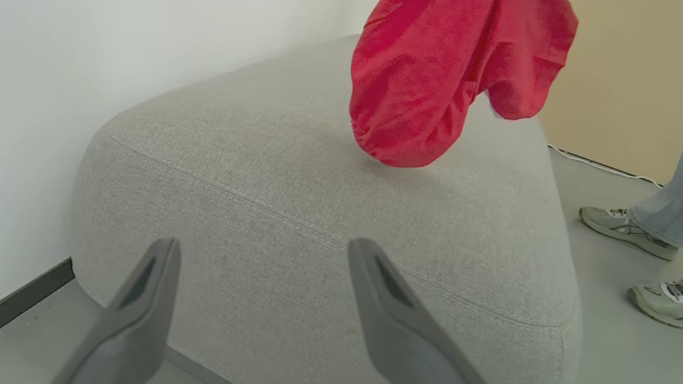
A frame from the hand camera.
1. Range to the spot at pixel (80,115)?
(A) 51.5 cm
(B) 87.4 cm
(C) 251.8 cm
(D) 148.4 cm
(A) 51.5 cm
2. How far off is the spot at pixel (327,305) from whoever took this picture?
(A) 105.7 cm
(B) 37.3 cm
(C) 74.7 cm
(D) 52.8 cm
(B) 37.3 cm
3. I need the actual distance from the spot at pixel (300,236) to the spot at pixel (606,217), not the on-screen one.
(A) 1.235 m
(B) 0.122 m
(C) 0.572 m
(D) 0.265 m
(A) 1.235 m
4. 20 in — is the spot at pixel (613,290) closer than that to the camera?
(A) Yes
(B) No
(B) No
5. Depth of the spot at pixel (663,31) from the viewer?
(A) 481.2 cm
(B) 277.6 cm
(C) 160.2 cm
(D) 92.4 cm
(C) 160.2 cm
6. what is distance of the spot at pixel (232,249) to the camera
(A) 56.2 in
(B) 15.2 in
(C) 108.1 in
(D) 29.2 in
(B) 15.2 in
